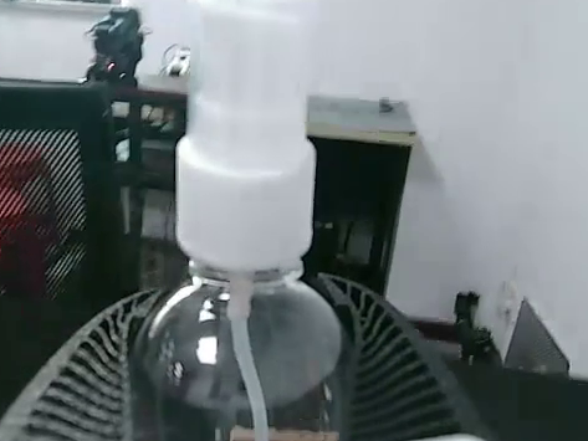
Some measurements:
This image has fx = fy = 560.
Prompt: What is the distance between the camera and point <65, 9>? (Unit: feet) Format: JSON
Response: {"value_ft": 6.3}

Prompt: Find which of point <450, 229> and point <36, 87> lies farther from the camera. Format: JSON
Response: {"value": "point <450, 229>"}

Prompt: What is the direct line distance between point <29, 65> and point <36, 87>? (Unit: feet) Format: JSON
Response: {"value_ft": 5.5}

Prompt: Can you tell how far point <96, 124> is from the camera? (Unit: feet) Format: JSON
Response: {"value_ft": 2.0}

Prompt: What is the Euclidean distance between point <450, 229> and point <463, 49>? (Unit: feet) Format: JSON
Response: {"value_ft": 1.9}

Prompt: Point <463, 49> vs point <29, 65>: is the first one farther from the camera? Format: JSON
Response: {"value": false}

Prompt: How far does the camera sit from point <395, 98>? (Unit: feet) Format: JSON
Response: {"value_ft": 5.9}

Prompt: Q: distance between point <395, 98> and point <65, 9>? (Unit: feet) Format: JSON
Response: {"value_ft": 3.9}

